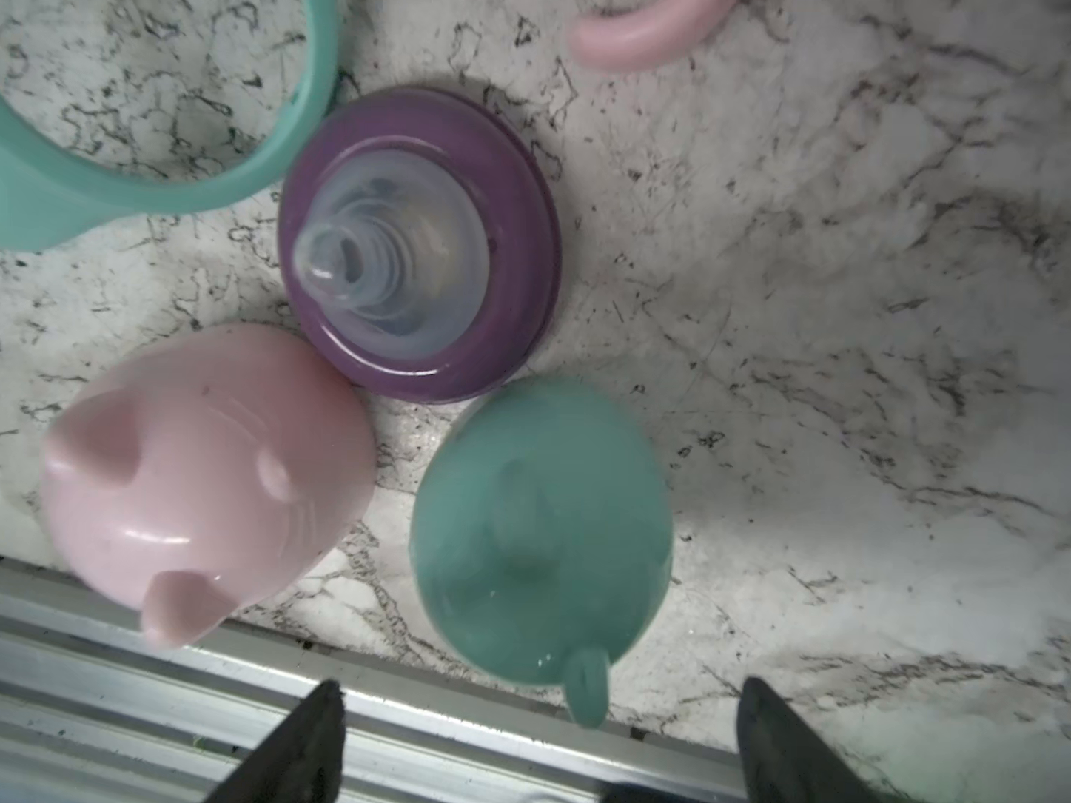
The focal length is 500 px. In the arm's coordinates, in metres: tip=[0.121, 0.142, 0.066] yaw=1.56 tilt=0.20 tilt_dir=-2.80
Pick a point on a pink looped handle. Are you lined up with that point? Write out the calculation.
Pink looped handle: at (631, 41)
Where the gripper would land: (548, 683)
Gap right in the picture ~ 0.014 m
Gap up in the picture ~ 0.119 m
Picture right, in the arm's axes = (cos(yaw), sin(yaw)) = (cos(1.56), sin(1.56)) = (0.011, 1.000)
Picture up, in the arm's axes = (-sin(yaw), cos(yaw)) = (-1.000, 0.011)
Move = gap right * picture right + gap up * picture up = 0.014 * (0.011, 1.000) + 0.119 * (-1.000, 0.011) = (-0.119, 0.015) m
Target = tip + move = (0.121, 0.142) + (-0.119, 0.015) = (0.002, 0.157) m
Length of the move = sqrt((-0.119)**2 + 0.015**2) = 0.120 m
Lined up (within 0.02 m)? 0.120 >= 0.02, so no
